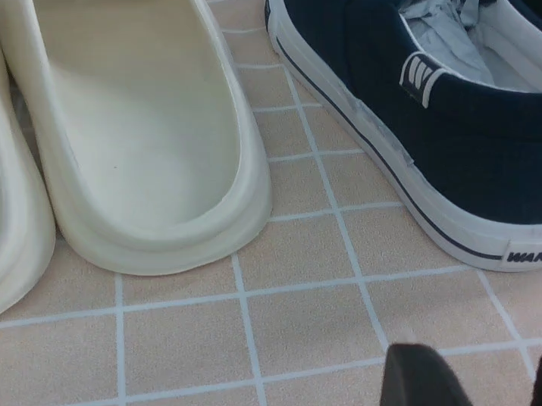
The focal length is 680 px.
distance from camera to the point at (207, 115) (m): 0.306
the point at (77, 29) → the point at (413, 380) length (m): 0.295
the point at (413, 380) depth from viewpoint (m): 0.102
the point at (405, 104) z distance from camera (m): 0.272
measured distance the point at (260, 43) to the point at (207, 115) (m): 0.100
